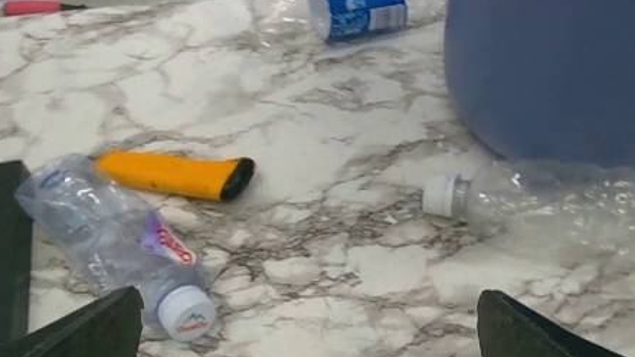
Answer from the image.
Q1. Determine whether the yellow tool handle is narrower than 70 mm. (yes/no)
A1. yes

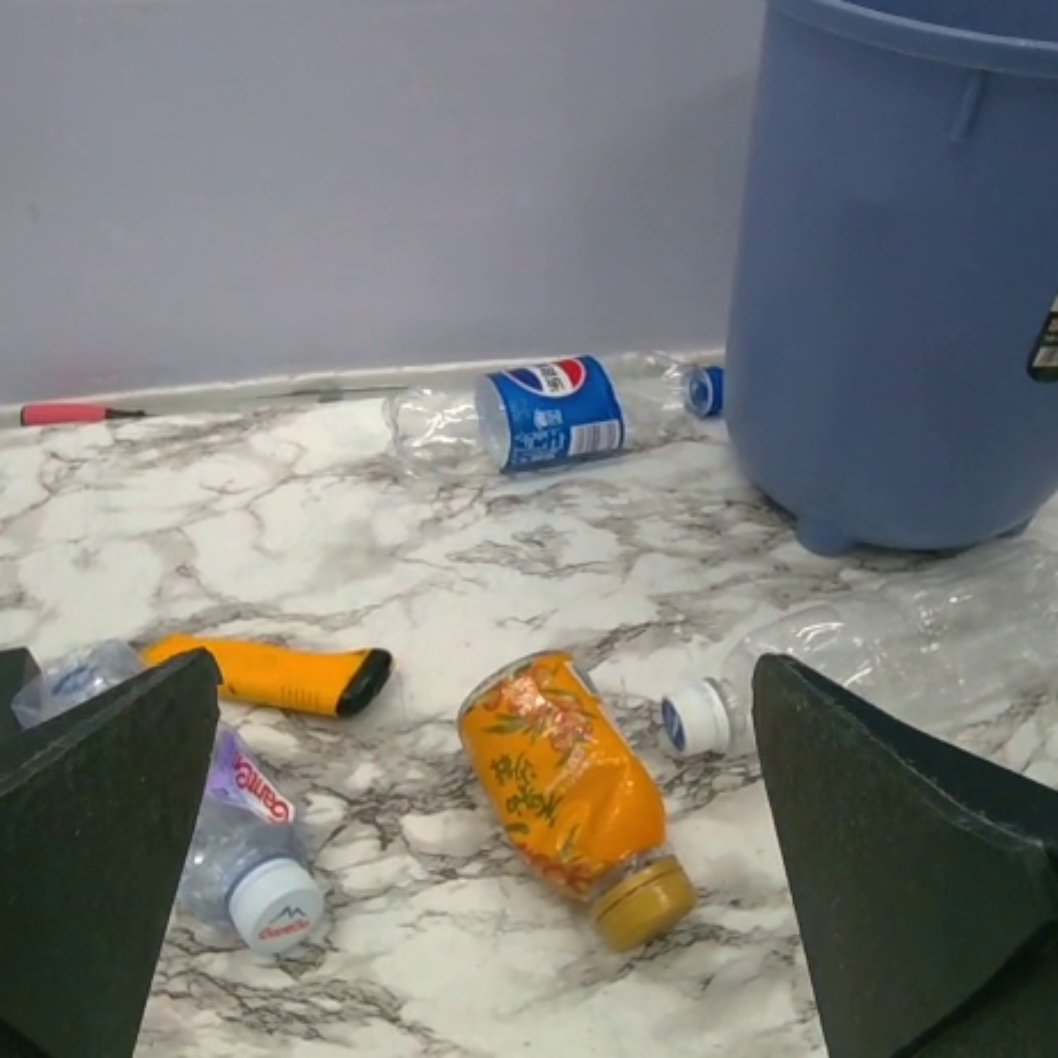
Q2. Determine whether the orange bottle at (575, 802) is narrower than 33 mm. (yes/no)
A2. no

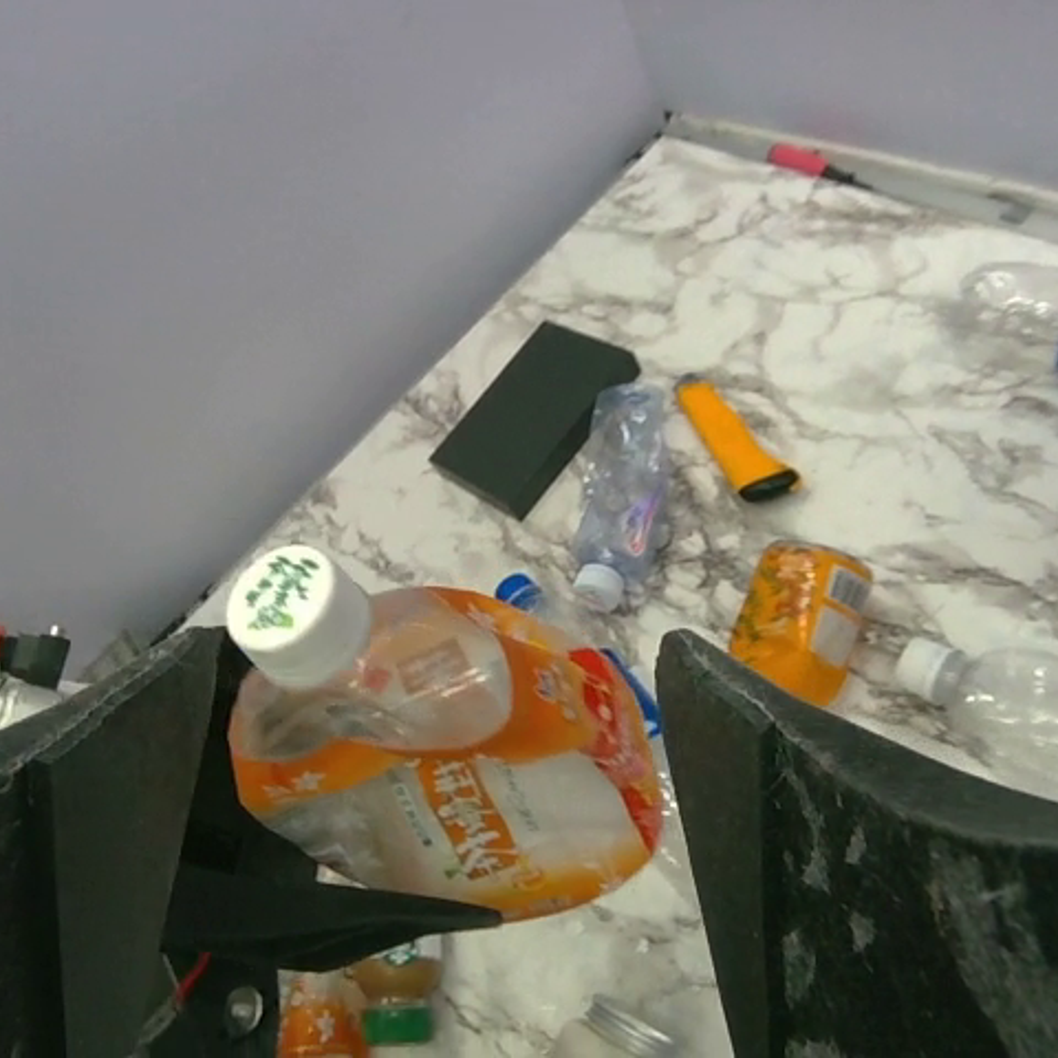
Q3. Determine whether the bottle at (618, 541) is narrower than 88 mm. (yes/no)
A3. yes

